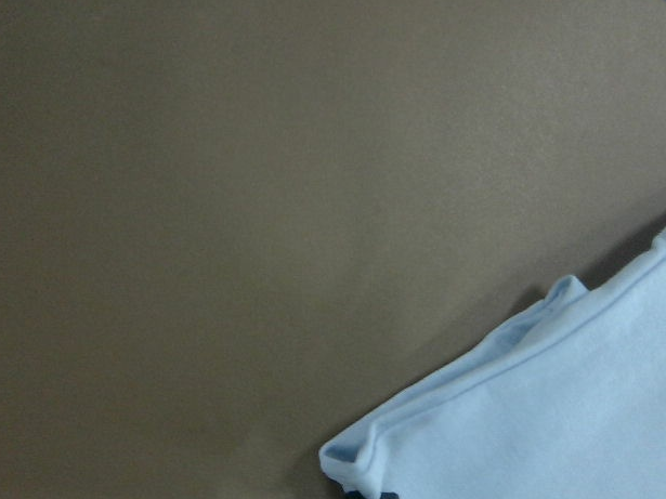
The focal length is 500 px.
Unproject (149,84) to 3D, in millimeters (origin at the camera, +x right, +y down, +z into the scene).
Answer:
(-56, -51, 155)

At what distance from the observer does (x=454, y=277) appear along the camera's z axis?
178 millimetres

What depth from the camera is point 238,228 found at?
15.9 cm

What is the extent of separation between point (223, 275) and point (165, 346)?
28 millimetres

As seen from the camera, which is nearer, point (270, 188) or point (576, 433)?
point (270, 188)

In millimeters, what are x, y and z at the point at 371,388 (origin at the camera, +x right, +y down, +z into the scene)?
(13, 46, 167)

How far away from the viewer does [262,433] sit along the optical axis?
6.16 inches

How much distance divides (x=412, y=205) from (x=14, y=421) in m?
0.137

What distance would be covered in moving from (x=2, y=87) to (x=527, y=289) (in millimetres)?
182

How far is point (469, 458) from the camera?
178 millimetres

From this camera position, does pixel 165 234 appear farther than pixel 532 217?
No

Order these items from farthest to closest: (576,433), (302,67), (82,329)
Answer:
(576,433) > (302,67) > (82,329)

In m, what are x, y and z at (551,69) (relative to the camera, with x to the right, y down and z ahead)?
(0.085, -0.070, 0.194)

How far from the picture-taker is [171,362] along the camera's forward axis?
154 millimetres

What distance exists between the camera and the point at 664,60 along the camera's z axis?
211 millimetres

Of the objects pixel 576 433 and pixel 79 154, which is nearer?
pixel 79 154

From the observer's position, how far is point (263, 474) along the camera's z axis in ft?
0.511

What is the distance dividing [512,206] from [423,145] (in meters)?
0.041

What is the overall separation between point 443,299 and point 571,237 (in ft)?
0.194

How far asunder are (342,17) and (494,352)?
0.130m

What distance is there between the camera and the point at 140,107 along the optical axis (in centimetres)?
15.4

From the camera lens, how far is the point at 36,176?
145 millimetres

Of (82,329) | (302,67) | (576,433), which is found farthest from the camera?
(576,433)
